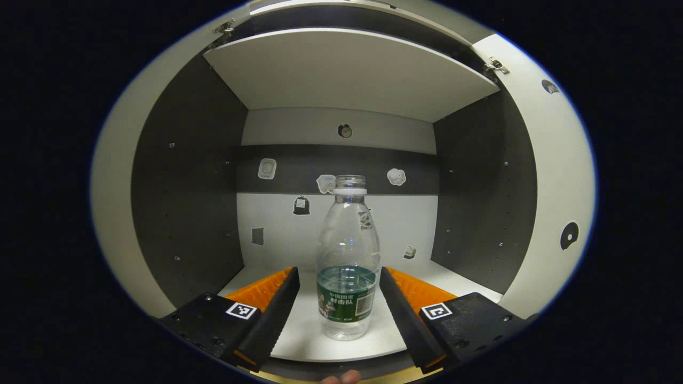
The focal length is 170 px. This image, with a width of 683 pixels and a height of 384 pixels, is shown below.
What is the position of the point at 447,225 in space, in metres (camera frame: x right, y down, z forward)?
(0.266, 0.087, 0.360)

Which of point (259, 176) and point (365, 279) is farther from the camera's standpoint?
point (259, 176)

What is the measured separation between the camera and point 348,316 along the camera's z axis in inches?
5.04

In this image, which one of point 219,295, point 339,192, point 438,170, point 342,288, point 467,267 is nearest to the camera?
point 342,288

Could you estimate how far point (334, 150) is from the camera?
36.1 centimetres

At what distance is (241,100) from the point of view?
272 mm

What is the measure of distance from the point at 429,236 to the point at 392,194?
0.177 m

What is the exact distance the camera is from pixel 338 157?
1.189 feet

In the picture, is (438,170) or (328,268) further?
(438,170)

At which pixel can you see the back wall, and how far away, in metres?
[299,234], 0.355 metres

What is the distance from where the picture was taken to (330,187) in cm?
36.2

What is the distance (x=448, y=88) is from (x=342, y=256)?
0.370m

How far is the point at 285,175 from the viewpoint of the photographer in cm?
34.6

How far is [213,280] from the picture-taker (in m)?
0.199

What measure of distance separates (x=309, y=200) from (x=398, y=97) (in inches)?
12.54

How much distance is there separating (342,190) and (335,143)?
235mm

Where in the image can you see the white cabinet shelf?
(299, 336)

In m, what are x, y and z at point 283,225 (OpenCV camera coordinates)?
(-0.124, 0.074, 0.349)

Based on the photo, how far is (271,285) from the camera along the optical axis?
0.111 m

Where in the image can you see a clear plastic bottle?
(346,267)
